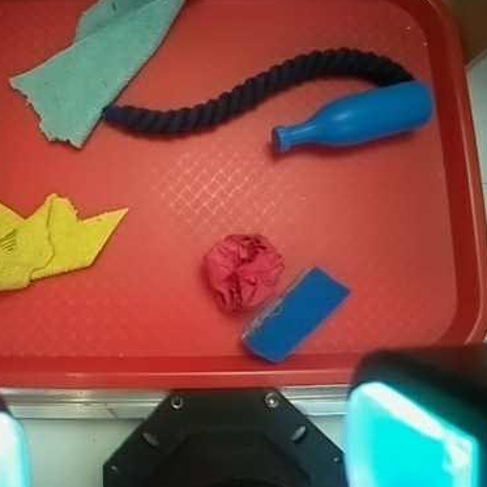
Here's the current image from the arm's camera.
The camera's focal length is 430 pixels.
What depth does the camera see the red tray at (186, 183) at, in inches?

approx. 11.8 inches

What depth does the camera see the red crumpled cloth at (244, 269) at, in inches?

approx. 10.1 inches

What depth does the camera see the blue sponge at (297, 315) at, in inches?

approx. 10.6 inches

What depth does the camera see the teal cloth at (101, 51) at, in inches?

approx. 11.9 inches

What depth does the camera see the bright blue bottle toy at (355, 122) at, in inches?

approx. 11.1 inches

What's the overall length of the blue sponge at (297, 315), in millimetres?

approx. 69 millimetres

